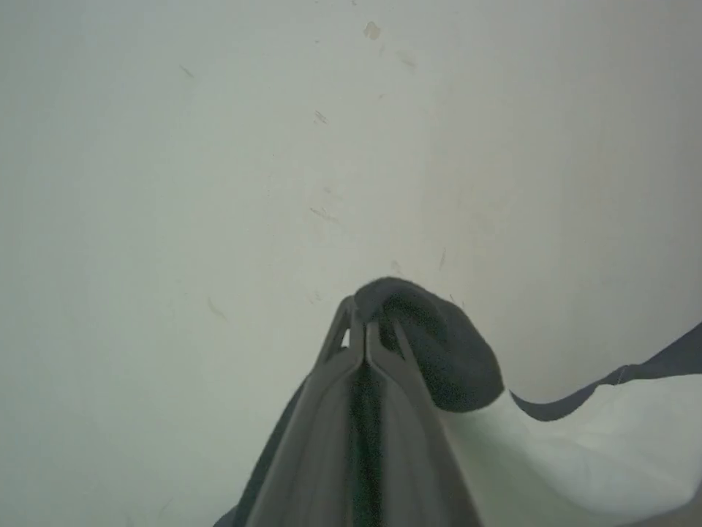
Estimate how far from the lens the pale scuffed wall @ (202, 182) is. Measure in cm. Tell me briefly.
The estimated depth of the pale scuffed wall @ (202, 182) from the camera is 35.6 centimetres.
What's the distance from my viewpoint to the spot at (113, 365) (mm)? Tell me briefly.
From the lens, the spot at (113, 365) is about 372 millimetres away.
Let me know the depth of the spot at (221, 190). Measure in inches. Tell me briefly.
Along the camera's viewing axis, the spot at (221, 190) is 14.3 inches out.
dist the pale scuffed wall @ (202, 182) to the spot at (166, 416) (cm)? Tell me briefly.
The estimated distance from the spot at (166, 416) to the pale scuffed wall @ (202, 182) is 25.1 centimetres.
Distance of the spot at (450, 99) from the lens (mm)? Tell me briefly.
From the viewpoint of this photo, the spot at (450, 99) is 405 millimetres away.
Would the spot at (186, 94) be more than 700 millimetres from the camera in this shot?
no
